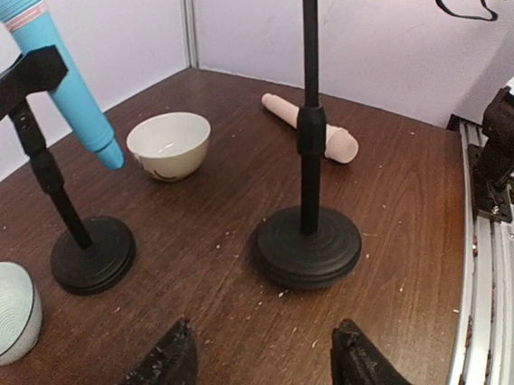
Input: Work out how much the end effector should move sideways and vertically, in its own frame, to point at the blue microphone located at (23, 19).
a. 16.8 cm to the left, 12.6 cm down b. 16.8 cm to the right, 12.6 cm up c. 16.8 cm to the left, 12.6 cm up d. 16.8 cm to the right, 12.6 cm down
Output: c
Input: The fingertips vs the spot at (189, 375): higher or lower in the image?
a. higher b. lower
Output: a
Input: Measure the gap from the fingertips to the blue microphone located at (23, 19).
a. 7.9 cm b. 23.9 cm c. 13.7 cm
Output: b
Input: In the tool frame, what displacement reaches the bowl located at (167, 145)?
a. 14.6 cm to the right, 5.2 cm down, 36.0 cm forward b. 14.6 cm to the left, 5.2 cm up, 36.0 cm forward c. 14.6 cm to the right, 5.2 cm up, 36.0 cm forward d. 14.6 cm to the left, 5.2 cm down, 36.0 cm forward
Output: d
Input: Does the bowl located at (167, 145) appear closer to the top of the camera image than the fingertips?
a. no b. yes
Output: b
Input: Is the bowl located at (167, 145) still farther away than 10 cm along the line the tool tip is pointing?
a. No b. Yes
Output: b
